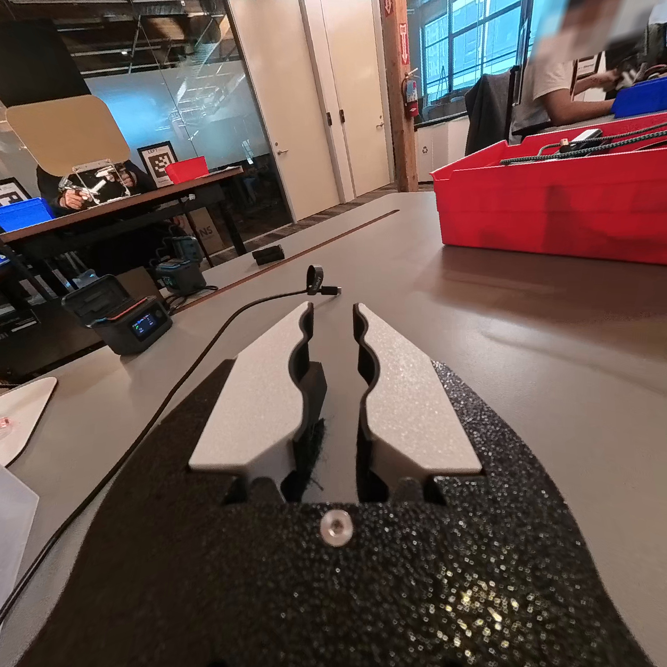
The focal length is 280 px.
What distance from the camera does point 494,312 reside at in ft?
0.887

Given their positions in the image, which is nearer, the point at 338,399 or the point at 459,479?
the point at 459,479

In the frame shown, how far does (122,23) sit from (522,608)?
437.8 cm

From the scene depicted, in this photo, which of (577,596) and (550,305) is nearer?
(577,596)

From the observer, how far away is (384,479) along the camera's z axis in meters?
0.074

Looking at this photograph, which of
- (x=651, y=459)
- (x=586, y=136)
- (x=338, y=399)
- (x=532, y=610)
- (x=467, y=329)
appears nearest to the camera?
(x=532, y=610)

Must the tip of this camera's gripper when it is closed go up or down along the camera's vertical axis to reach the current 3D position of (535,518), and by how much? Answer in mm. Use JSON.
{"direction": "down", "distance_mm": 51}

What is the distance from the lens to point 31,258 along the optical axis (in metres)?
1.235

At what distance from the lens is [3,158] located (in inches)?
97.14

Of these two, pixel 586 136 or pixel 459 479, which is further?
pixel 586 136

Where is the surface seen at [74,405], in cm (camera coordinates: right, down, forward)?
(-28.2, 7.8, 30.4)

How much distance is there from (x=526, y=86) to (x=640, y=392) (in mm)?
2083

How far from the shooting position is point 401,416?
7.5 centimetres

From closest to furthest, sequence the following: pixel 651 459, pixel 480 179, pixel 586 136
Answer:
pixel 651 459, pixel 480 179, pixel 586 136

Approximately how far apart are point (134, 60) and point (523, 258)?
13.549ft

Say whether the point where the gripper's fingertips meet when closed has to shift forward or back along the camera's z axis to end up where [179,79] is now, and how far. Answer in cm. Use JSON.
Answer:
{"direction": "forward", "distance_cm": 281.4}

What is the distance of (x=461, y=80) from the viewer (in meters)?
4.098

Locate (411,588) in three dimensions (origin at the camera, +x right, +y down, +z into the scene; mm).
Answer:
(12, 39, 43)

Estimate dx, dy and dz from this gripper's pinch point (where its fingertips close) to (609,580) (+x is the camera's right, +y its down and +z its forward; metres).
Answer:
(0.112, 0.115, -0.039)

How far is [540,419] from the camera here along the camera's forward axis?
174mm

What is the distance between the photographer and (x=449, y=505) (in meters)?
0.057

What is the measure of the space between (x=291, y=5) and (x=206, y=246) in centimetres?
300.4

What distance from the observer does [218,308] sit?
43.4 centimetres

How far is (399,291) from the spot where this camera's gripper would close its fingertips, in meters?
0.212

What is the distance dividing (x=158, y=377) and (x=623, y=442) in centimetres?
38.6

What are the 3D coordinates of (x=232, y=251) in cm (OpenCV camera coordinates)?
(-132.0, -107.0, 366.0)

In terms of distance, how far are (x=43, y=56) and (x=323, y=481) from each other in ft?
5.536
